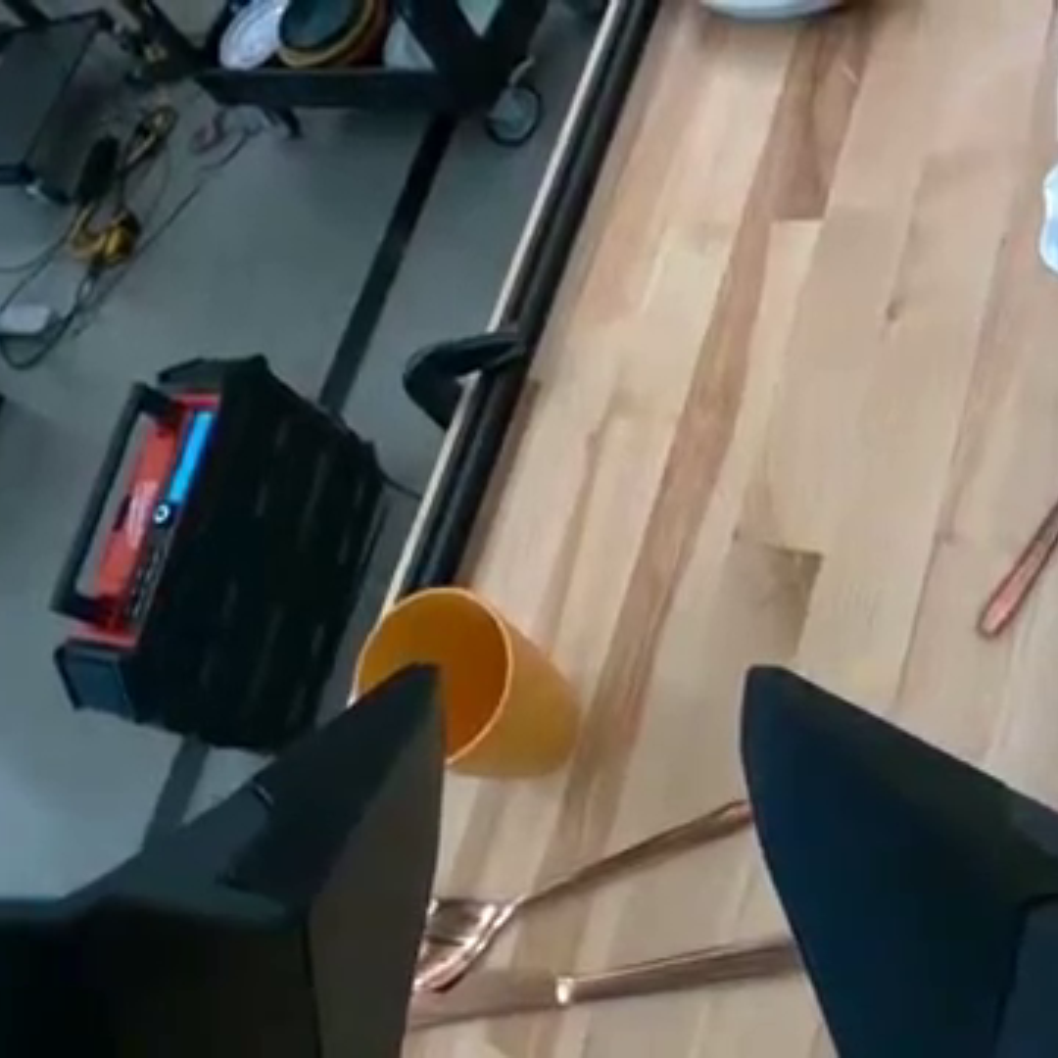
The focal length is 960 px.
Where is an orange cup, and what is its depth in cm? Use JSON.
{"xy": [509, 703], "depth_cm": 39.2}
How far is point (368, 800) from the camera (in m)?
0.072
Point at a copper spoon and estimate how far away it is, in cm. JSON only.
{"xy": [462, 927], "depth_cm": 46.7}
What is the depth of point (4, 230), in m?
2.632
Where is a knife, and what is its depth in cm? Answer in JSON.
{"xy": [495, 994], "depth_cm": 44.9}
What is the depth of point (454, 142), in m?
1.921
